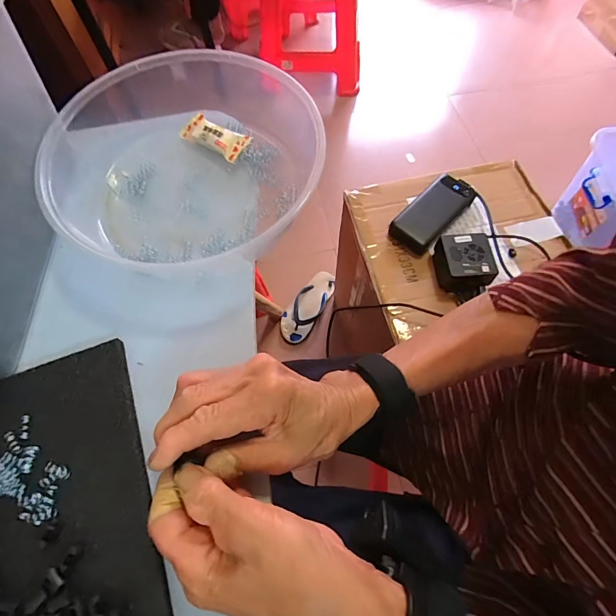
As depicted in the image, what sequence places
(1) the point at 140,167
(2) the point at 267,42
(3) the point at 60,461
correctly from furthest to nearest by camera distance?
1. (2) the point at 267,42
2. (1) the point at 140,167
3. (3) the point at 60,461

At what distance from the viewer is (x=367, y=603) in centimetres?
17.9

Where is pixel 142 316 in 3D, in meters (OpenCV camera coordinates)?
(-0.142, 0.007, 0.316)

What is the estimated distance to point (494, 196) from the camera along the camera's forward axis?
26.33 inches

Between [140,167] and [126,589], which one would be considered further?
[140,167]

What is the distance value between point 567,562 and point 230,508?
23.7 centimetres

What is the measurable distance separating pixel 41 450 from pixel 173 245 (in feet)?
0.611

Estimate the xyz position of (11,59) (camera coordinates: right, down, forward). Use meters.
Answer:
(-0.232, -0.195, 0.290)

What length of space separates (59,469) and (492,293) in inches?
13.74

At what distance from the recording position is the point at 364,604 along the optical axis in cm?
17.9

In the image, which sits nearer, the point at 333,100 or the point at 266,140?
the point at 266,140

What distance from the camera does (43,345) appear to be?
30.7cm

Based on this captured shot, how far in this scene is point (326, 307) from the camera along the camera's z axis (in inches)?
41.81

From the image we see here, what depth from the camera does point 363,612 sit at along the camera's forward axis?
177 mm

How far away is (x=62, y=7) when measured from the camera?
43.54 inches

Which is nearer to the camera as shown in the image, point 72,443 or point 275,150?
point 72,443

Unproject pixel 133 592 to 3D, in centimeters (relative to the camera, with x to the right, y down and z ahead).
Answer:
(-10.7, 17.4, 22.6)

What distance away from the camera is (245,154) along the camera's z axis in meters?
0.368

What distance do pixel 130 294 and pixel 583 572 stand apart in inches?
15.46

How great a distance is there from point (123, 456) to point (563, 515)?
0.316 m

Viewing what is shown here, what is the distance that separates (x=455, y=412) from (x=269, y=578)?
0.291 m

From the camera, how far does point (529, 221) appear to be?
0.641 metres

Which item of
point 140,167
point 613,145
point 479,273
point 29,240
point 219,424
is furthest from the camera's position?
point 613,145
